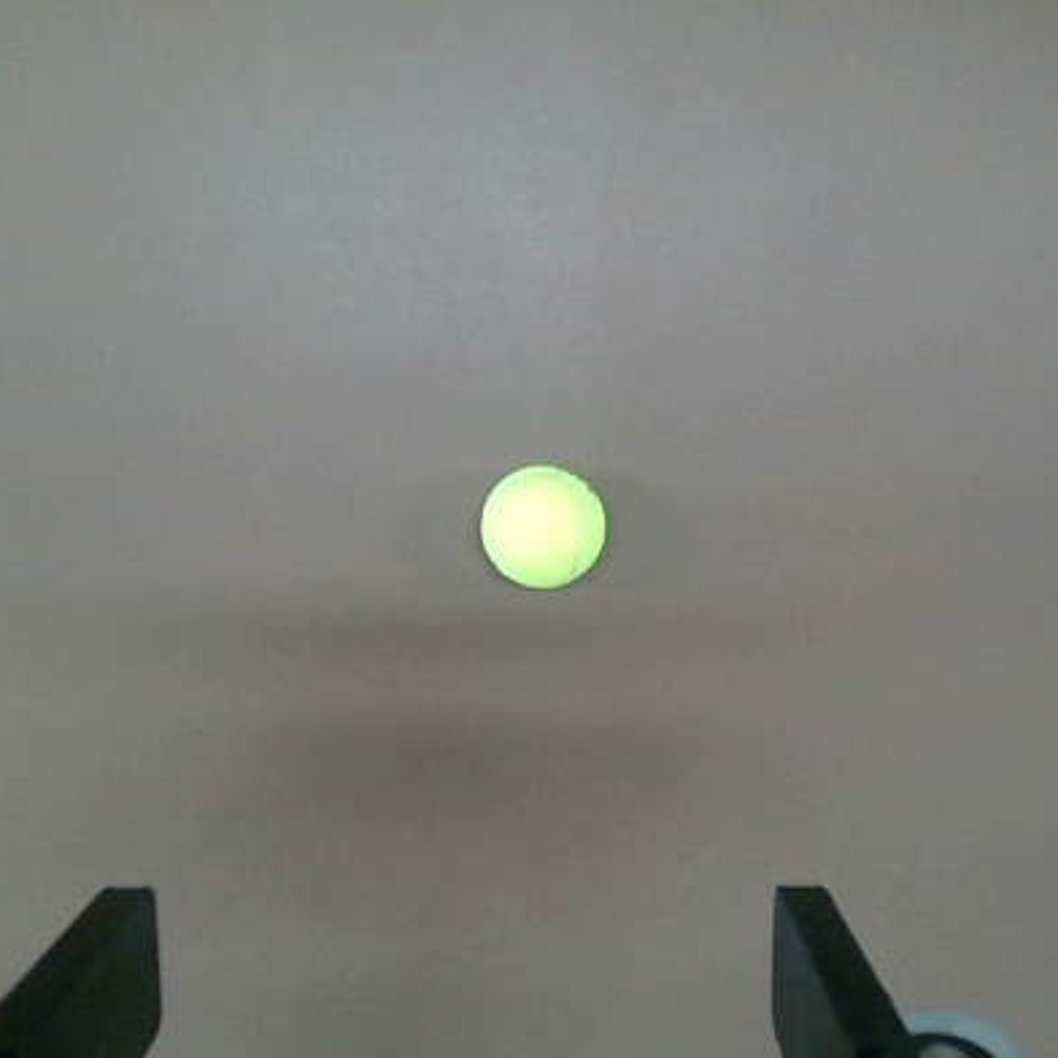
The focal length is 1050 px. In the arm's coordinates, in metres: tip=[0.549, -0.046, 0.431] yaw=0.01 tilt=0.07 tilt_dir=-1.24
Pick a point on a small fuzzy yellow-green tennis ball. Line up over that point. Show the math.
Small fuzzy yellow-green tennis ball: pixel (541, 524)
Spot straight below the gripper: (499, 514)
Error right in the image ≈ 0.022 m
Error up in the image ≈ -0.005 m
Image right, in the arm's axes = (cos(yaw), sin(yaw)) = (cos(0.01), sin(0.01)) = (1.000, 0.010)
Image up, in the arm's axes = (-sin(yaw), cos(yaw)) = (-0.010, 1.000)
Move = error right × image right + error up × image up = 0.022 × (1.000, 0.010) + (-0.005) × (-0.010, 1.000) = (0.022, -0.005) m
Target = tip + move = (0.549, -0.046) + (0.022, -0.005) = (0.571, -0.051) m
Length of the move = √(0.022² + (-0.005)²) = 0.023 m
Already lined up (within 0.02 m)? 0.023 ≥ 0.02, so no
